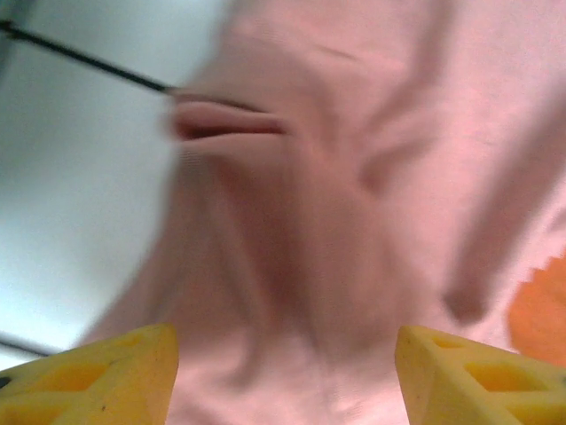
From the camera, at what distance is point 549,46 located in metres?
0.154

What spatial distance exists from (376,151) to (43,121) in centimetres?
12.2

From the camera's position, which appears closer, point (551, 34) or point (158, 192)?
point (158, 192)

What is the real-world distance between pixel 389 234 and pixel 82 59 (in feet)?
0.430

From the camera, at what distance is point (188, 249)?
0.125 m

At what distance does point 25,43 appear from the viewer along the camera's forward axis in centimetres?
12.2

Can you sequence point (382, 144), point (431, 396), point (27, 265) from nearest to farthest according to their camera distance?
point (431, 396)
point (27, 265)
point (382, 144)

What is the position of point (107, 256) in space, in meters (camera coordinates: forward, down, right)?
(0.121, 0.015, -0.061)

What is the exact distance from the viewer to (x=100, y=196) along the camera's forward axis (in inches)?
4.82

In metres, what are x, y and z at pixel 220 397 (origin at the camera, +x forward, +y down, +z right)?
(0.121, 0.064, -0.022)

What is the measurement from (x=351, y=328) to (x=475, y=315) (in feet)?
0.172

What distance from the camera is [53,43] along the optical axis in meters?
0.124

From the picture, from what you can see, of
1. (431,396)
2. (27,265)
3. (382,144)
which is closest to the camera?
(431,396)

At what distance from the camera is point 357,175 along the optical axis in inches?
5.37

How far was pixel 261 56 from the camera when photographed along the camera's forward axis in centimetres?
13.5

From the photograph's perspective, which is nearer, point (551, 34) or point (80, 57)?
point (80, 57)

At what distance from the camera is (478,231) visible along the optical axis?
0.142m

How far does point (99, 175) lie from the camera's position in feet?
0.403

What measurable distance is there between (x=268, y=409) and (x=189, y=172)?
0.089m

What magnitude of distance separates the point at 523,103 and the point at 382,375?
0.128m

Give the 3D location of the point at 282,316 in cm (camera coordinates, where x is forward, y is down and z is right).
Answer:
(12.7, 3.8, 0.0)

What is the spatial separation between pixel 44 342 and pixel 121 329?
0.025 m
